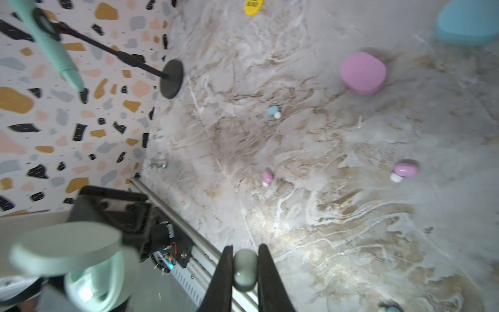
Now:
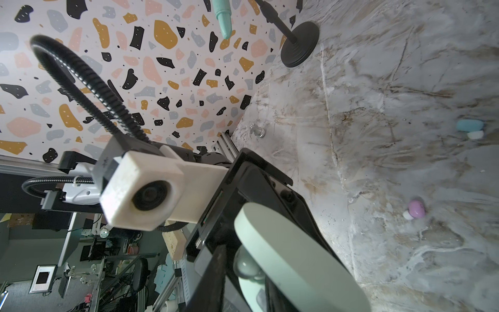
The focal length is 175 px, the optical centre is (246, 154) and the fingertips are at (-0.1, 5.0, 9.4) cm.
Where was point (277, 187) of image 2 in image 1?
[113, 205]
